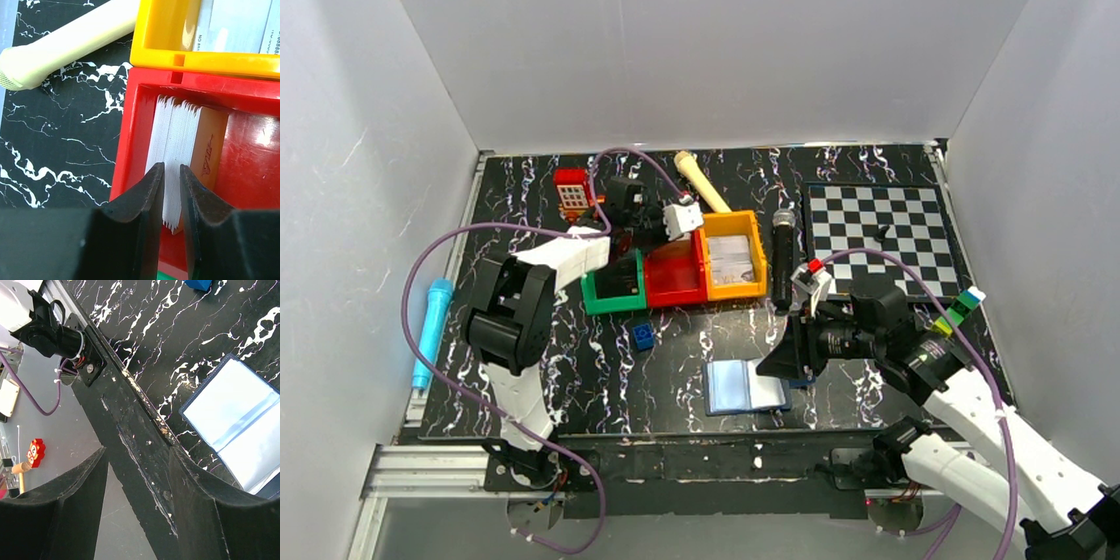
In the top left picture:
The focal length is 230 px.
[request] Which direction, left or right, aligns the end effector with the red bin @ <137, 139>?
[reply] left
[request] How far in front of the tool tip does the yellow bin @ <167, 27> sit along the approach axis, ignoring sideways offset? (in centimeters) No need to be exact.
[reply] about 8 cm
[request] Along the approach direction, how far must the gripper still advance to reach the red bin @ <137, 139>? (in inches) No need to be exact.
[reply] about 1 in
